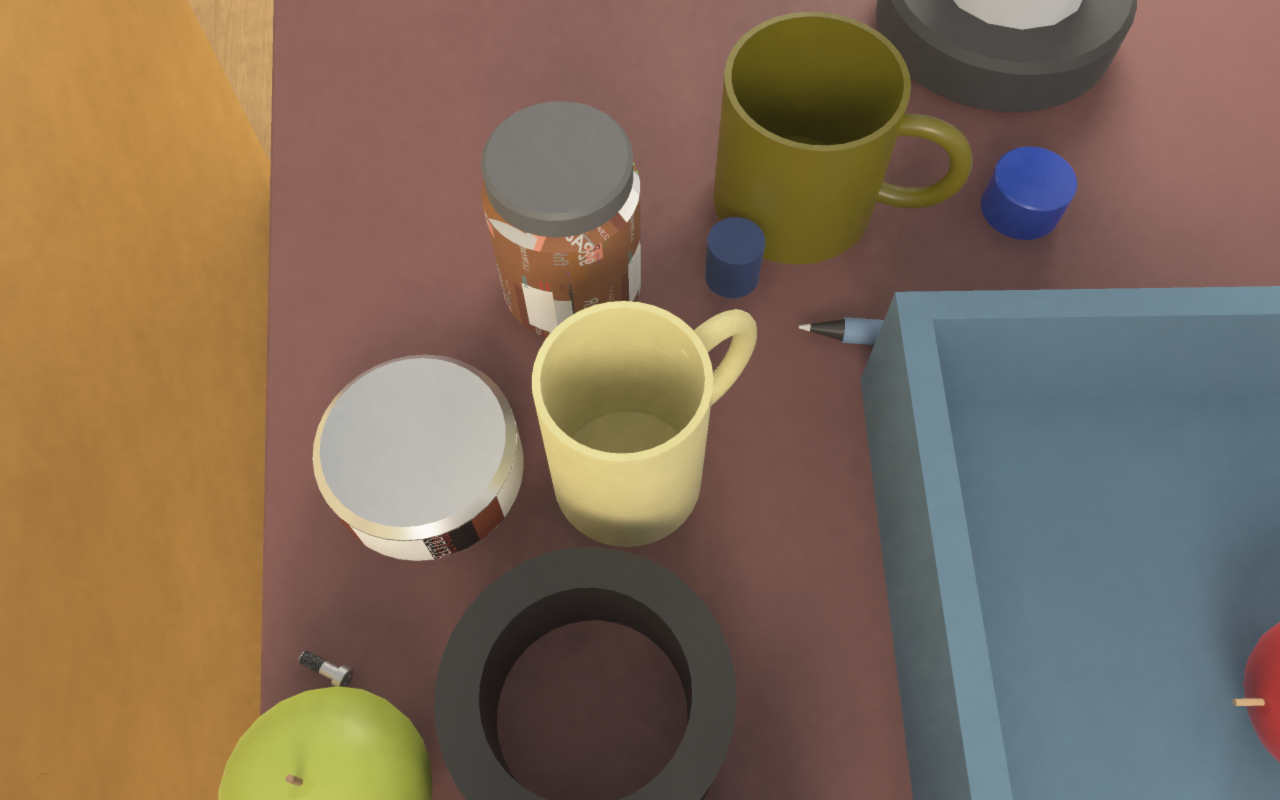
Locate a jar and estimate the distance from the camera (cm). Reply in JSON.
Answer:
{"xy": [562, 212], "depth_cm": 39.5}

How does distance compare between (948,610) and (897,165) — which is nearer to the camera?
(948,610)

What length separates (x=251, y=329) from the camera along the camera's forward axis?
4.129ft

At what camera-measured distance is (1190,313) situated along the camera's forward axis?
1.304 feet

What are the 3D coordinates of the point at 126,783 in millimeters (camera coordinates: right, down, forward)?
(-402, 300, 791)

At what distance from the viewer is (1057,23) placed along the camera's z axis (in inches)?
20.61

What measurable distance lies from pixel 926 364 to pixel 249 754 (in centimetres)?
27.9

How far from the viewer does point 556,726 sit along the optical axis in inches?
15.79

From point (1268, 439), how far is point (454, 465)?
35.9 cm

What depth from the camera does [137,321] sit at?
0.928 meters

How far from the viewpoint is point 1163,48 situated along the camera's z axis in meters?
0.562

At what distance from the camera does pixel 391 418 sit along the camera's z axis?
16.69 inches

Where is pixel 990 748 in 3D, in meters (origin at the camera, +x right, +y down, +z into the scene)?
(0.113, 0.112, 0.325)

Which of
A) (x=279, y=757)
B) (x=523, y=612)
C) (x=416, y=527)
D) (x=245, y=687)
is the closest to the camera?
(x=279, y=757)

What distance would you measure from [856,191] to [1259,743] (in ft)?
0.907

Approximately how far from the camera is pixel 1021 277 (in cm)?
49.5

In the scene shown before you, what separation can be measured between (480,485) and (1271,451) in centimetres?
34.7

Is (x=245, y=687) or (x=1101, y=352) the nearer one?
(x=1101, y=352)
